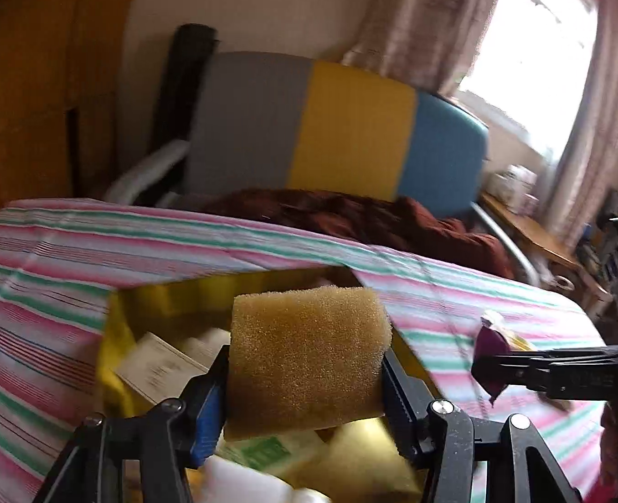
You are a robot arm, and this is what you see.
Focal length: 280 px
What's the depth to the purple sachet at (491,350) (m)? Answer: 0.150 meters
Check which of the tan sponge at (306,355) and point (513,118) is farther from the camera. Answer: Point (513,118)
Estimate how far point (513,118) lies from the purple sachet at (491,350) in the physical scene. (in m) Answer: 1.631 meters
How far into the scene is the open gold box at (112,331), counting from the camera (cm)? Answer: 20.5 centimeters
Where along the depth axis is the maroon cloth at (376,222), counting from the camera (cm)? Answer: 80.5 centimeters
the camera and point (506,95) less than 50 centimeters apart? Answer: No
